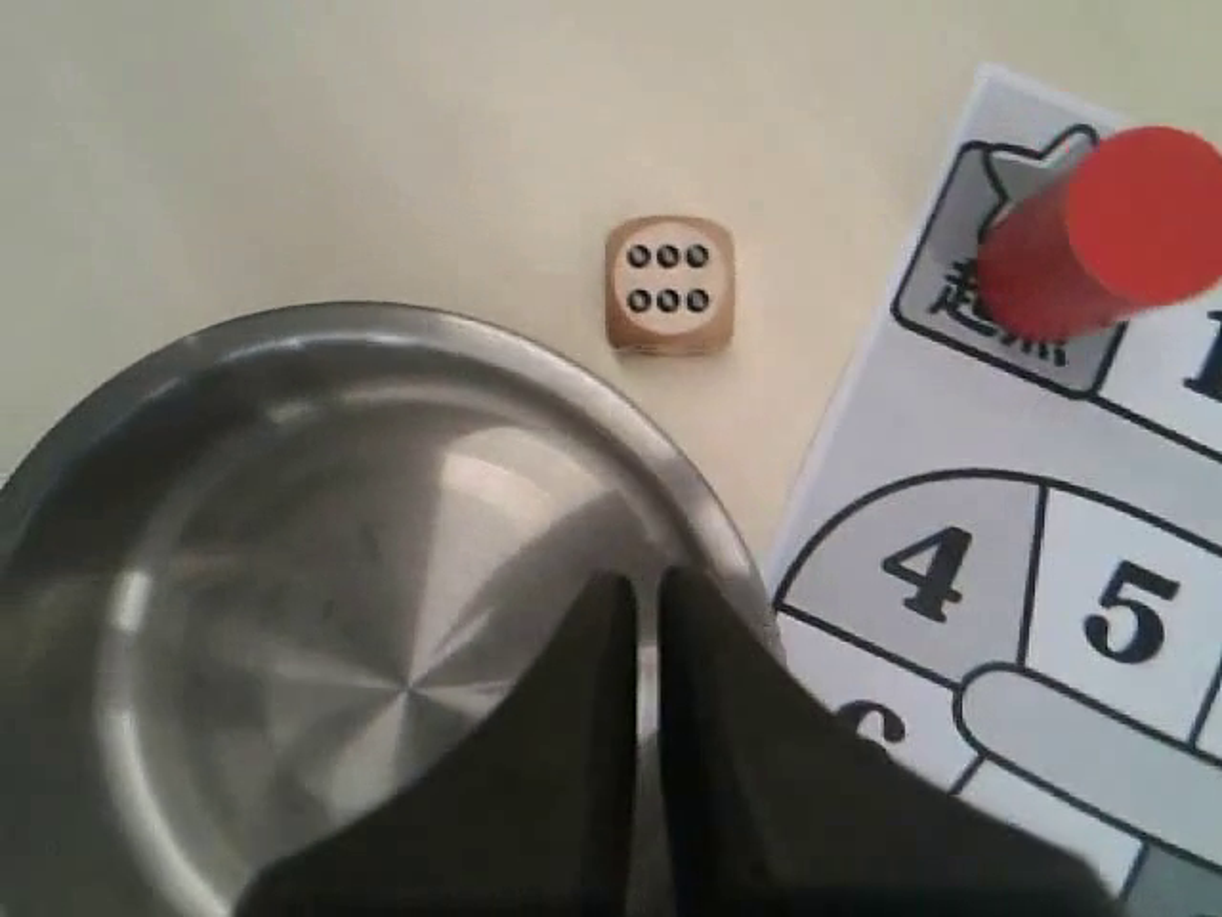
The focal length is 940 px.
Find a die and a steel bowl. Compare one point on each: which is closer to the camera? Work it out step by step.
Die: at (669, 262), depth ≈ 21.0 cm
Steel bowl: at (291, 553), depth ≈ 23.6 cm
Compare the depths: 21.0 < 23.6
Closer: die
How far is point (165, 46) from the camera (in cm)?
24.8
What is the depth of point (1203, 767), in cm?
22.7
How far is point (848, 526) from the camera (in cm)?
23.4
